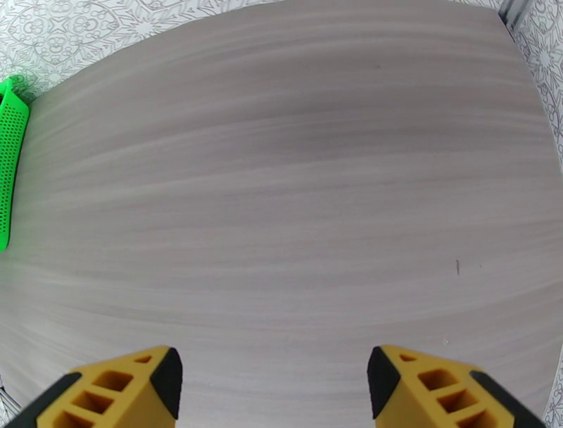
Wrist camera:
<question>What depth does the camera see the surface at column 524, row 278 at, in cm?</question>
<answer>21.7 cm</answer>
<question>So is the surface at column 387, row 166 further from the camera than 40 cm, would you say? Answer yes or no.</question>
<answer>no</answer>
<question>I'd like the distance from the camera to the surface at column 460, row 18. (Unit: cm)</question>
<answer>26.3 cm</answer>
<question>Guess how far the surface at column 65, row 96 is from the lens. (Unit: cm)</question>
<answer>38.0 cm</answer>
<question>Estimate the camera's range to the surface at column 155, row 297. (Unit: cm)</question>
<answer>29.0 cm</answer>
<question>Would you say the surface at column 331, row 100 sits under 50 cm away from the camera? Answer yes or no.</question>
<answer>yes</answer>
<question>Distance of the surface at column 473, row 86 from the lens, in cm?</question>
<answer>25.1 cm</answer>
